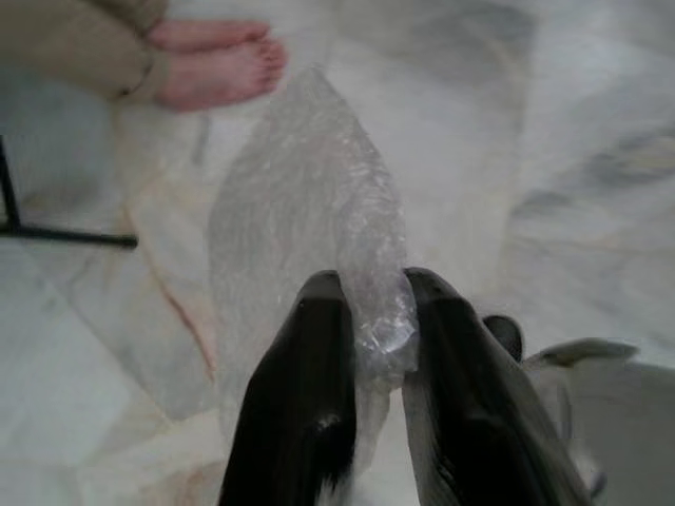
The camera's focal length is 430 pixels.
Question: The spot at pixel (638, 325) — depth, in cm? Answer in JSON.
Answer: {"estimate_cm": 58.2}

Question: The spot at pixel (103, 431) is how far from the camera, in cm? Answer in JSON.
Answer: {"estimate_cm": 71.8}

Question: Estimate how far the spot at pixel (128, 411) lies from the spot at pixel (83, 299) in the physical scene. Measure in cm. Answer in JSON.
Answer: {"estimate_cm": 22.2}

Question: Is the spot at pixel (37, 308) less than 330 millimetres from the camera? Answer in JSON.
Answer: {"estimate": false}

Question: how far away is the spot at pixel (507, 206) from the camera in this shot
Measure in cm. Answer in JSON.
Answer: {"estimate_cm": 63.7}

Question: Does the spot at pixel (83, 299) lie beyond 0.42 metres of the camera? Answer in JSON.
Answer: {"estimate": true}

